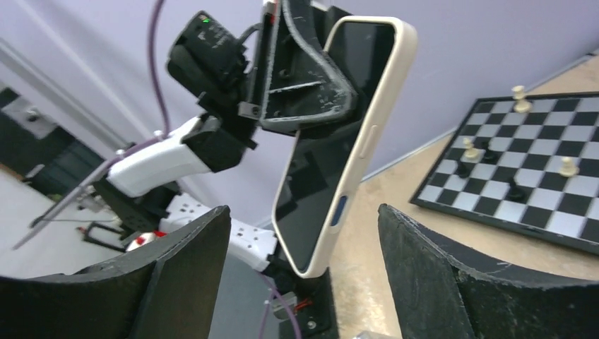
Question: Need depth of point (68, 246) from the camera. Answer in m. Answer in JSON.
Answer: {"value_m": 2.398}

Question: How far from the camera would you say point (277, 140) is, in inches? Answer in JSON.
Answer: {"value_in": 30.4}

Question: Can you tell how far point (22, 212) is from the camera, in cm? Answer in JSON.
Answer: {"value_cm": 224.8}

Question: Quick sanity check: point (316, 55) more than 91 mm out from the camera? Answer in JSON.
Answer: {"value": true}

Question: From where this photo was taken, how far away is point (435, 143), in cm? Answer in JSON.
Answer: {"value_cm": 72.6}

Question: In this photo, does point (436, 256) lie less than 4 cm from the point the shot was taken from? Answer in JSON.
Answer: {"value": false}

